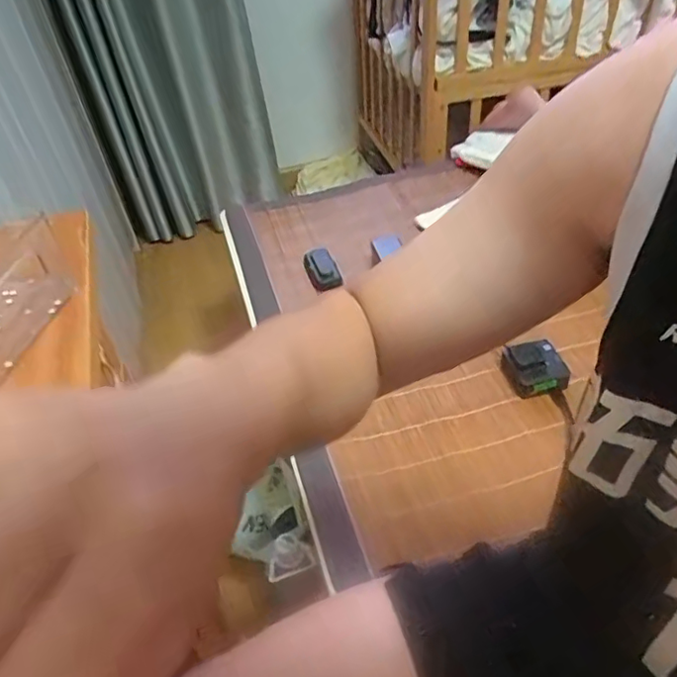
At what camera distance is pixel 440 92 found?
4.202 feet

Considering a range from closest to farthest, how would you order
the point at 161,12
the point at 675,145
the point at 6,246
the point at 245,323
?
the point at 675,145
the point at 6,246
the point at 161,12
the point at 245,323

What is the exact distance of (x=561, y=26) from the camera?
4.159 feet

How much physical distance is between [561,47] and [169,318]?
118.0 centimetres

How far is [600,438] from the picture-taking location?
31.9cm

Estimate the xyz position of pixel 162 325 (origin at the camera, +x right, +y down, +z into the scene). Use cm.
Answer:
(-48.2, -3.7, 157.9)

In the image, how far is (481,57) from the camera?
126.5 cm

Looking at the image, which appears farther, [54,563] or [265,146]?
[265,146]

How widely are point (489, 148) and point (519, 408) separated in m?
0.674

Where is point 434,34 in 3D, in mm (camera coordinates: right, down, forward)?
(201, -640, 1210)

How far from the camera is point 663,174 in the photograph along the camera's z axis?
0.830ft

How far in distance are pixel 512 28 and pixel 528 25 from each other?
3.9 cm

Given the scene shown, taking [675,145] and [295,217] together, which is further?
[295,217]

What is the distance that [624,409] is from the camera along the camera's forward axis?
30.8 centimetres

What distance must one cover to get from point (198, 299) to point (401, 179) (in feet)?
2.419

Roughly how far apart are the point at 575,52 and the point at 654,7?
0.182 m

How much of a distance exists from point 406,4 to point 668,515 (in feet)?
4.199

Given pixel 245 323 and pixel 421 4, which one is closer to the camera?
pixel 421 4

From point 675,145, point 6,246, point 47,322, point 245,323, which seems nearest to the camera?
point 675,145

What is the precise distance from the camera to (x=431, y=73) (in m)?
1.263

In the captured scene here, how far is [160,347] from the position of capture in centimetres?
159.5

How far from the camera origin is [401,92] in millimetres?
1386

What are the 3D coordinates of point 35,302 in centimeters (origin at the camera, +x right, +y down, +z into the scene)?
(-25.5, -3.0, 48.5)
